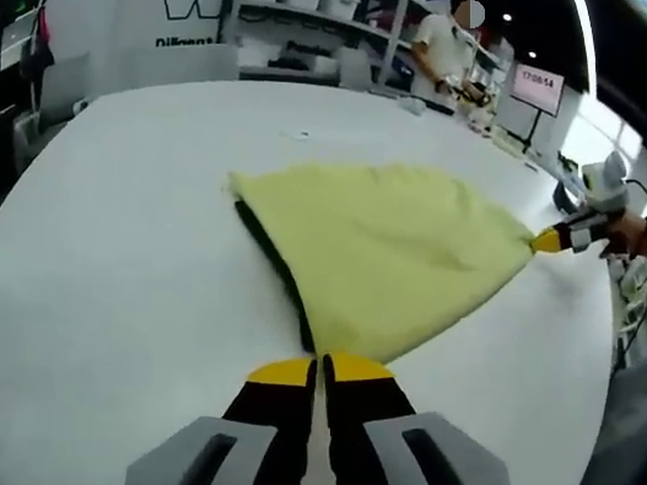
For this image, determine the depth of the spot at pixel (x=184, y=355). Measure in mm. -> The camera is 120 mm from the spot at pixel (x=184, y=355).
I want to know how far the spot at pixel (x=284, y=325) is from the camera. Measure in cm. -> It's 15.1 cm away.
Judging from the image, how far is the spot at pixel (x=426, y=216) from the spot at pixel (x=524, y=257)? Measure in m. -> About 0.169 m, straight-line.
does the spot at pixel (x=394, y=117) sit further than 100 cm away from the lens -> Nope.
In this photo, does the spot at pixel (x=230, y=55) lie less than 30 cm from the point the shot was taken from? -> Nope.
